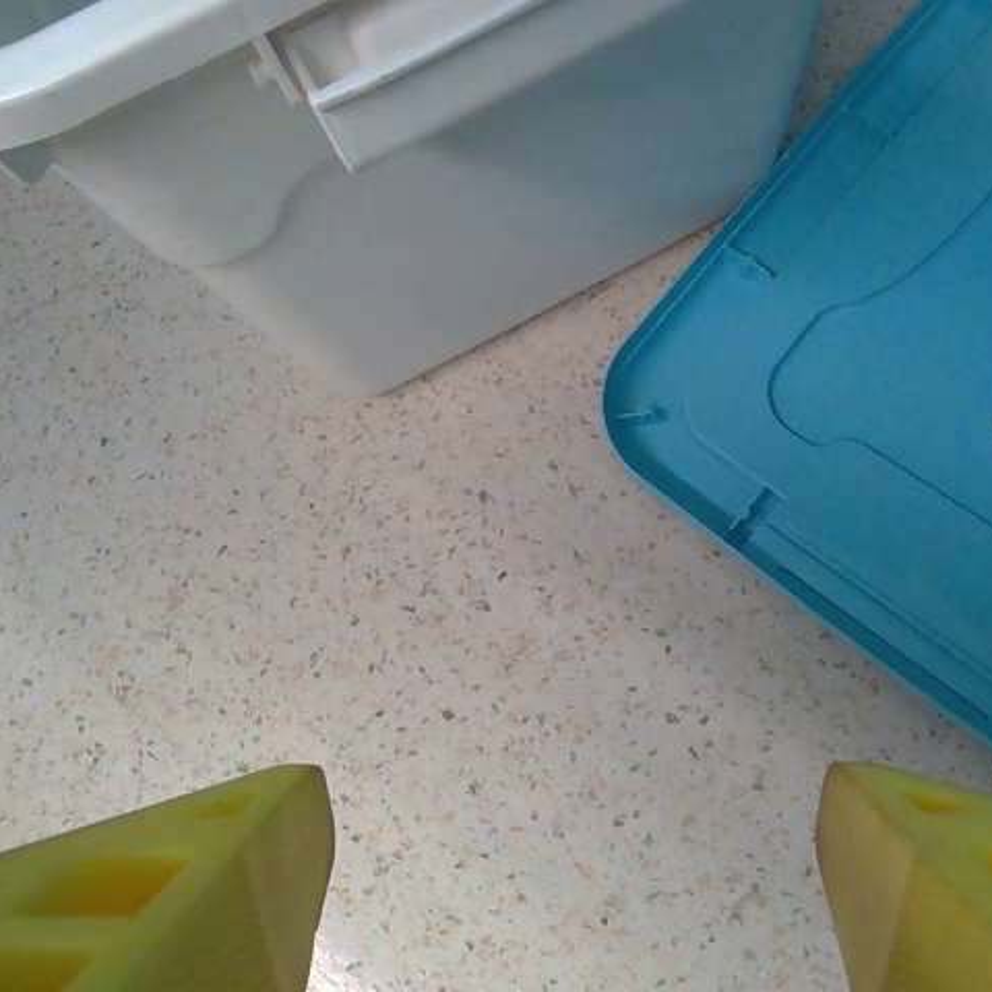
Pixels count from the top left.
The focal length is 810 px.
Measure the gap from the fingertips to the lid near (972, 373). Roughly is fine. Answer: 232 mm
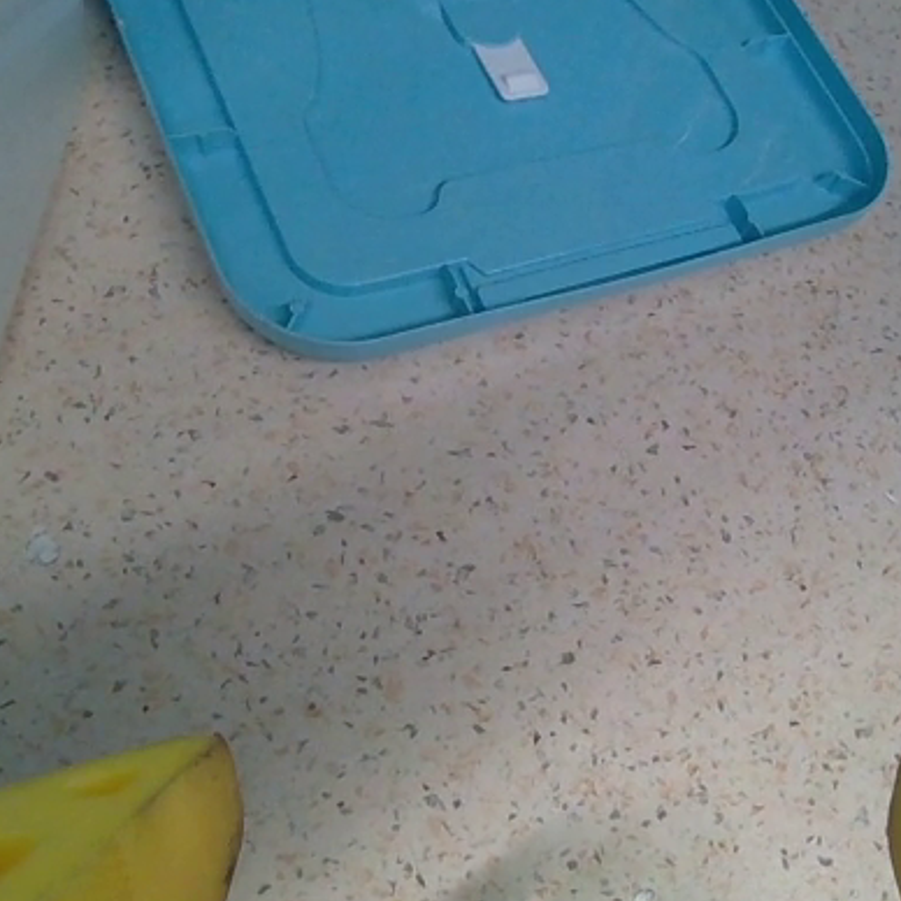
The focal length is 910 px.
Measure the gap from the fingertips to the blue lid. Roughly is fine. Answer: 267 mm
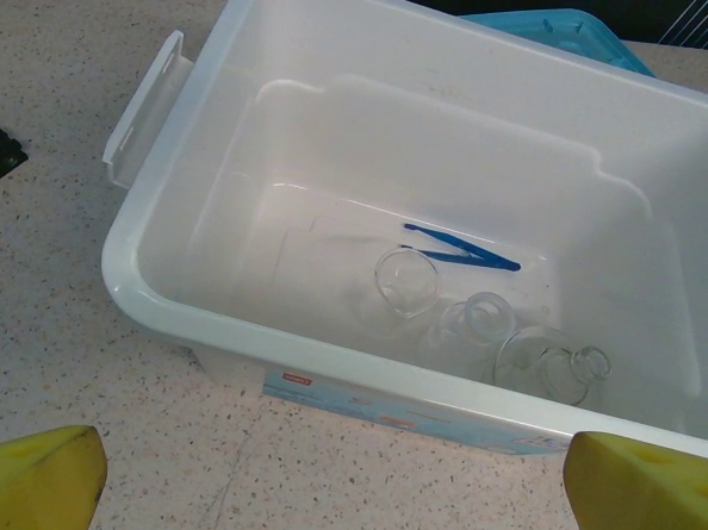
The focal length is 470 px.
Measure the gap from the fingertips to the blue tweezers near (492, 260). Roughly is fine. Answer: 357 mm
